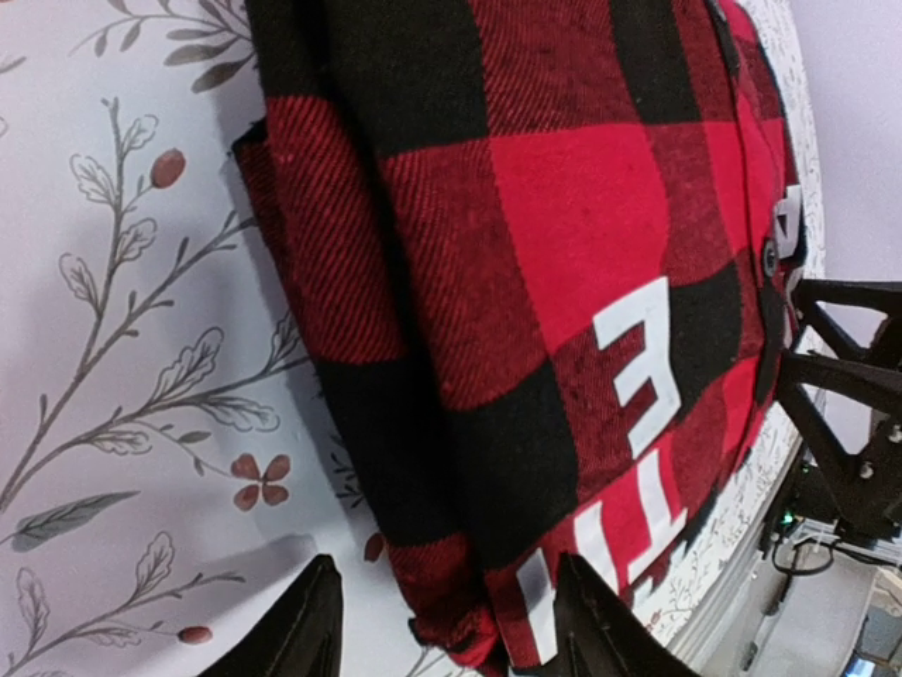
### Check whether the flannel at pixel (515, 200) lies right of the TCP.
Yes.

### Does pointing the jaws straight at the flannel at pixel (515, 200) require an upward or a downward shift in the gripper camera image?
up

### Report the distance the flannel at pixel (515, 200) lies ahead of the fingertips along the gripper's heading. Report lengths in cm. Digits only.
1.3

